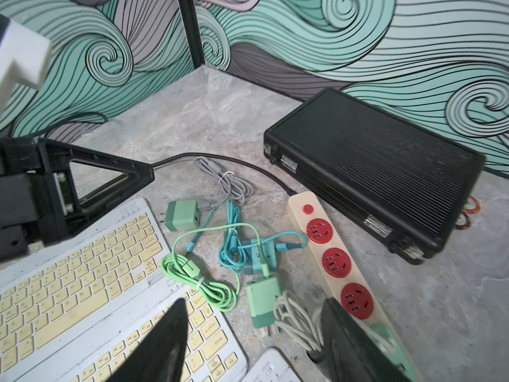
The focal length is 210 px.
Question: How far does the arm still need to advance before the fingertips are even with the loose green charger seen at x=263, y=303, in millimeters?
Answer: 107 mm from the fingertips.

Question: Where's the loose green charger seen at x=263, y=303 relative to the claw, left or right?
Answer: Right, as far as I can tell.

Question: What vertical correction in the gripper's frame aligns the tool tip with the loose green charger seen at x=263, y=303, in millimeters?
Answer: Move 137 mm down.

